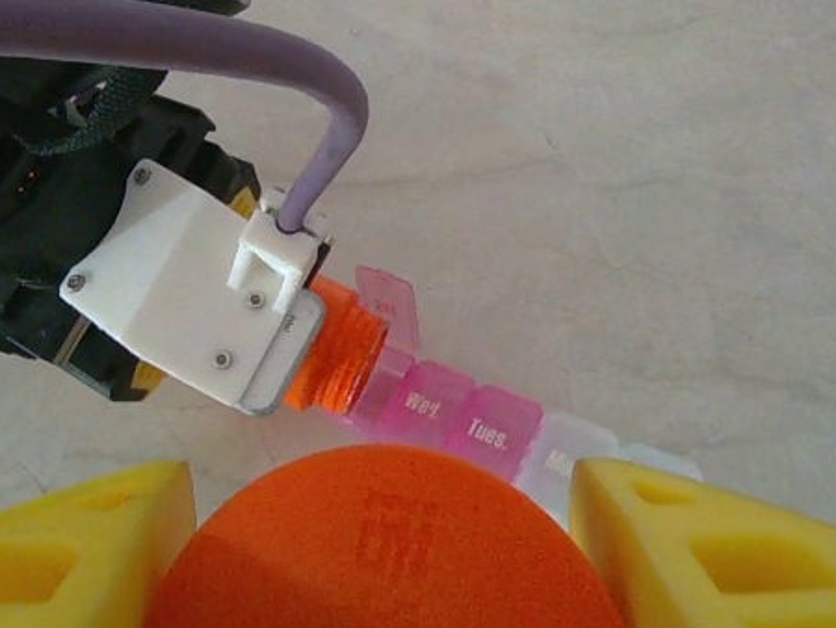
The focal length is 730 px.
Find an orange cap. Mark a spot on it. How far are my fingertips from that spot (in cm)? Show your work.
Where the fingertips would meet: at (370, 500), depth ≈ 9.3 cm
Orange cap: at (340, 361), depth ≈ 24.3 cm
Forward = object depth − fingertip depth = 24.3 − 9.3 = 15.0 cm
Right of the fingertips ≈ -0.8 cm
Down from the fingertips ≈ 1.0 cm
Distance = √(forward² + right² + down²) = √(15.0² + (-0.8)² + 1.0²) = 15.1 cm
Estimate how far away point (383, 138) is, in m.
0.442
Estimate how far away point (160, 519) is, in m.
0.079
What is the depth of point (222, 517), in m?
0.073
